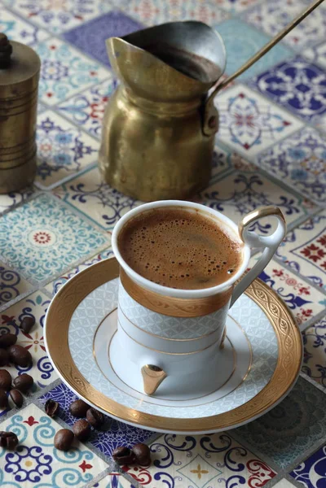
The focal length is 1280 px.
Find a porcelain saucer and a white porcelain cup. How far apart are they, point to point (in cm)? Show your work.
Porcelain saucer: pixel (191, 411), depth ≈ 55.0 cm
White porcelain cup: pixel (182, 312), depth ≈ 53.2 cm
Gap across the image ≈ 4.4 cm
Depth gap = 55.0 − 53.2 = 1.8 cm
Distance = √(gap across the image² + depth gap²) = √(4.4² + 1.8²) = 4.8 cm
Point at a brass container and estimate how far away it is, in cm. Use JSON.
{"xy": [160, 111], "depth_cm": 65.5}
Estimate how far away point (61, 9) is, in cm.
84.0
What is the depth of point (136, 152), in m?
0.667
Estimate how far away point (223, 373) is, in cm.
57.0
